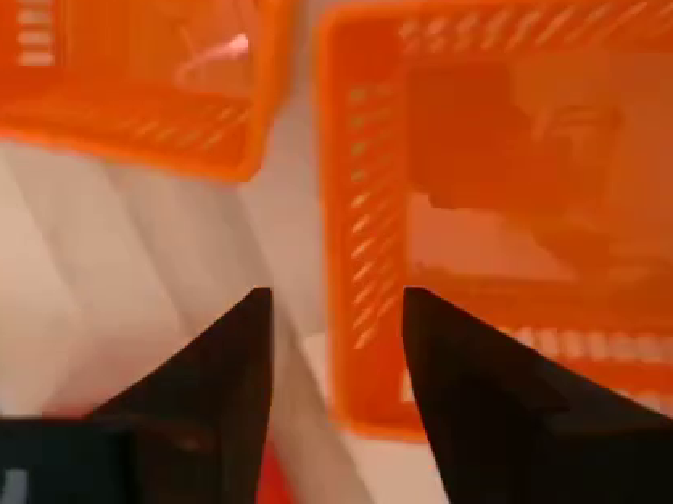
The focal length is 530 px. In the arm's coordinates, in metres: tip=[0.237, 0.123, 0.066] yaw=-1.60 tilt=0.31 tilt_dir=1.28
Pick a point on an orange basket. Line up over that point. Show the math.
Orange basket: pixel (569, 124)
Going straight down, the gripper lands at: (375, 250)
Gap right in the image ~ 0.050 m
Gap up in the image ~ 0.031 m
Image right, in the arm's axes = (cos(yaw), sin(yaw)) = (cos(-1.60), sin(-1.60)) = (-0.029, -1.000)
Image up, in the arm's axes = (-sin(yaw), cos(yaw)) = (1.000, -0.029)
Move = gap right * image right + gap up * image up = 0.050 * (-0.029, -1.000) + 0.031 * (1.000, -0.029) = (0.030, -0.051) m
Target = tip + move = (0.237, 0.123) + (0.030, -0.051) = (0.267, 0.072) m
Length of the move = sqrt(0.030**2 + (-0.051)**2) = 0.059 m
Lined up before the move (within 0.02 m)? 0.059 >= 0.02, so no
